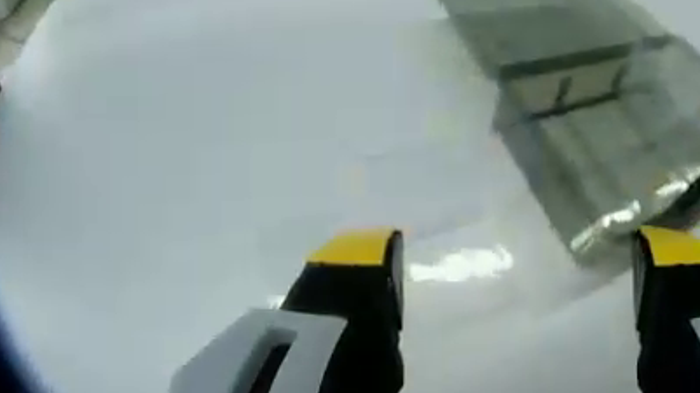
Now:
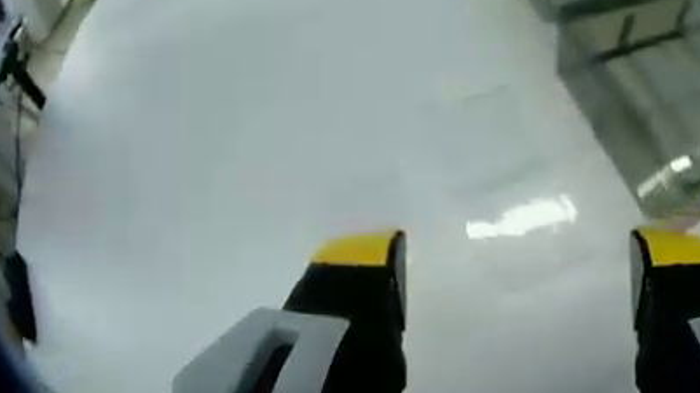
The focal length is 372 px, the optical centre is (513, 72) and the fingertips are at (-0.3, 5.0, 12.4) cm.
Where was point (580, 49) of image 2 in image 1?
[519, 107]
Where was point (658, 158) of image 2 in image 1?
[590, 213]
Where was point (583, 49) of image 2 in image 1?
[522, 107]
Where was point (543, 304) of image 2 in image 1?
[482, 344]
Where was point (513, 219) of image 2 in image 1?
[451, 265]
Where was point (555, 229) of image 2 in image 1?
[493, 275]
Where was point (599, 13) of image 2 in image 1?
[538, 74]
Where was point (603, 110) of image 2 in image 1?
[537, 166]
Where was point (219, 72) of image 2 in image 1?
[172, 94]
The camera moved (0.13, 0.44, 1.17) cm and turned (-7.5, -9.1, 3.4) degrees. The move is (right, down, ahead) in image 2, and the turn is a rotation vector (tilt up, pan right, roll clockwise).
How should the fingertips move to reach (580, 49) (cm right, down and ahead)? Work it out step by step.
Match in image 1: (519, 107)
Lens distortion: small
With the camera's turn undone = (519, 107) rotated by (7.5, 9.1, -3.4) degrees = (579, 56)
Disparity in y = 56 - 49 = 7 px, too small to triangulate
Depth ≈ 18.3 cm
Right of the camera = (x - centre x) × depth / focal length = (580 - 513) × 18.3 / 372 = 3.3 cm
Down from the camera = (y - centre y) × depth / focal length = (49 - 72) × 18.3 / 372 = -1.1 cm
Offset = (right, down, depth) - fingertips = (3.3, -1.1, 18.3) - (-0.3, 5.0, 12.4) = (3.6, -6.1, 5.9) cm
Between the fingers? no
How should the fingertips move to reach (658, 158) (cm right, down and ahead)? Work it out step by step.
Match in image 1: (590, 213)
Lens distortion: small
With the camera's turn undone = (590, 213) rotated by (7.5, 9.1, -3.4) degrees = (657, 158)
Disparity in x = 657 - 658 = -1 px, too small to triangulate
Depth ≈ 14.1 cm
Right of the camera ≈ 6.0 cm
Down from the camera ≈ 3.5 cm
Offset = (right, down, depth) - fingertips = (6.0, 3.5, 14.1) - (-0.3, 5.0, 12.4) = (6.3, -1.5, 1.7) cm
Between the fingers? no
